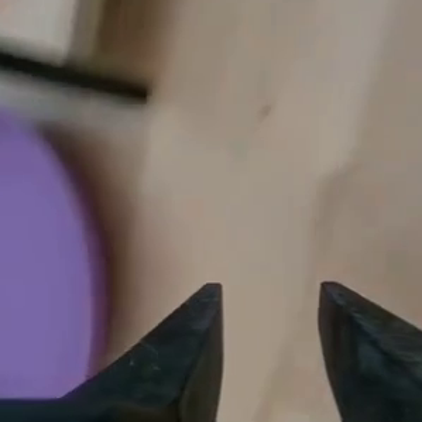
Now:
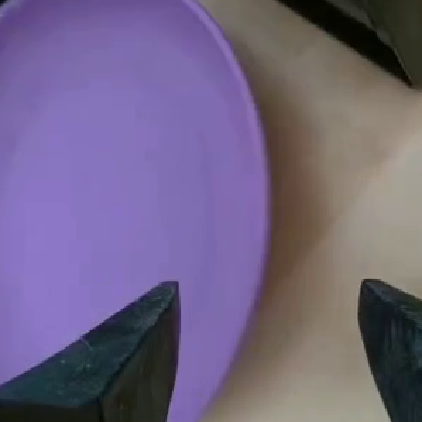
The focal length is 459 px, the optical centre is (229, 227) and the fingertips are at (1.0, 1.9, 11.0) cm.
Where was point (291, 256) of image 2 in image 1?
[119, 246]
